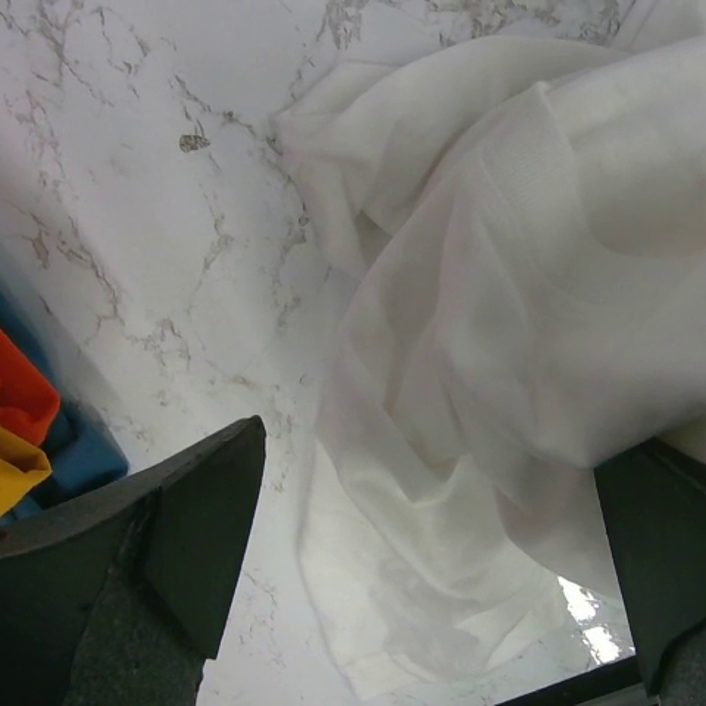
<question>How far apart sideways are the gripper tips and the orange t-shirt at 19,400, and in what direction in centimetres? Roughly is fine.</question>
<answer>left: 14 centimetres</answer>
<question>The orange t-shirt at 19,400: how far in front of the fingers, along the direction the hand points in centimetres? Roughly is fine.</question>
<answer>about 3 centimetres</answer>
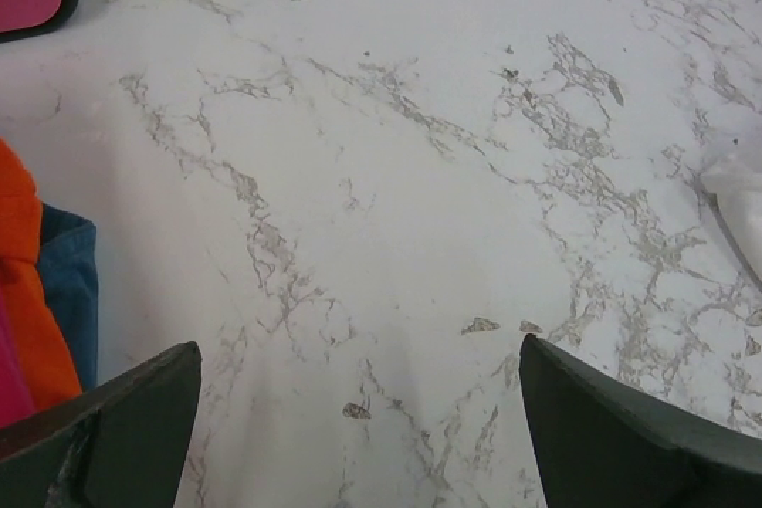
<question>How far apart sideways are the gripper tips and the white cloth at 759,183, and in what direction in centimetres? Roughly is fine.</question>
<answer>right: 17 centimetres</answer>
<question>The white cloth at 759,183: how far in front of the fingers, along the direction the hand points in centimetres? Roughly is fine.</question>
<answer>about 10 centimetres</answer>
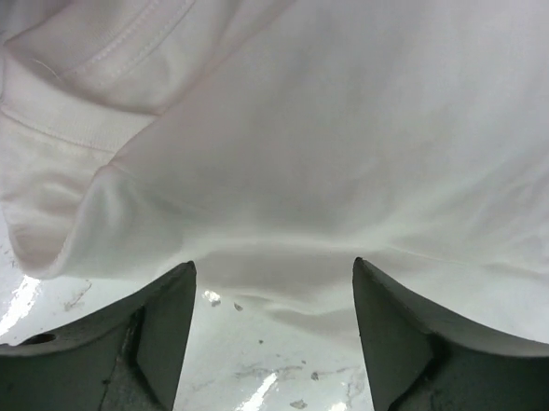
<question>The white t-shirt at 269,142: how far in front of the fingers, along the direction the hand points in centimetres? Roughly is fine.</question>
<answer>about 4 centimetres</answer>
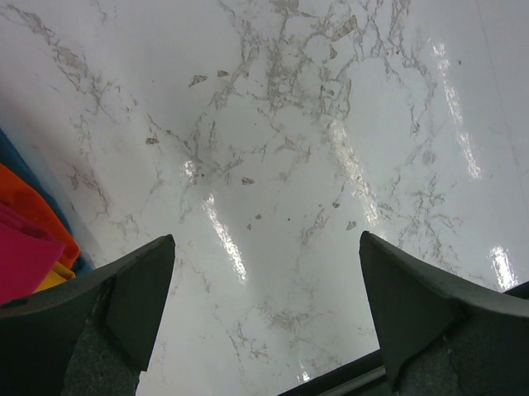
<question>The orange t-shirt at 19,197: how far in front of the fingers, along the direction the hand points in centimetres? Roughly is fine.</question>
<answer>about 7 centimetres</answer>
